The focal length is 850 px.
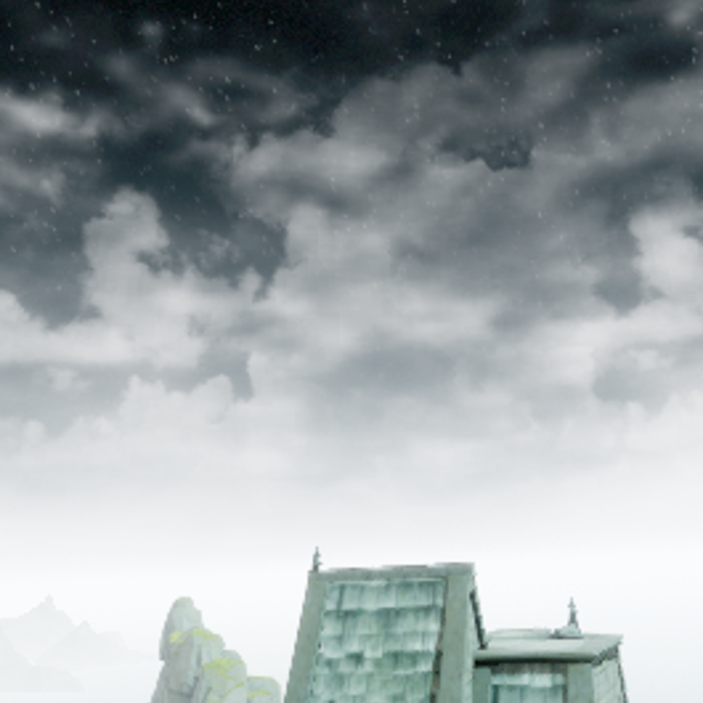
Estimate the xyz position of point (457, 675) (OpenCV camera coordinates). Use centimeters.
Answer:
(331, 867, 2688)

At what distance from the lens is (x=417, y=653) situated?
91.6 ft

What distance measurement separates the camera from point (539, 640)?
1274 inches

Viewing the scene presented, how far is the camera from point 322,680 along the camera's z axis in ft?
94.2

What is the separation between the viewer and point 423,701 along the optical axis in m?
27.1

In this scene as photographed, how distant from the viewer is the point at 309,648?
96.1 ft

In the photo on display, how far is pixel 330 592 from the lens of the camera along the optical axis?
3015 centimetres

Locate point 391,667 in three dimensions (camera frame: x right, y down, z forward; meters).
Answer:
(1.48, 8.75, 28.05)

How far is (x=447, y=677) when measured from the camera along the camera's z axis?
26977mm

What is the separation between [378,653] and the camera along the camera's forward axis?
28.4 metres

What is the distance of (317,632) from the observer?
2947cm
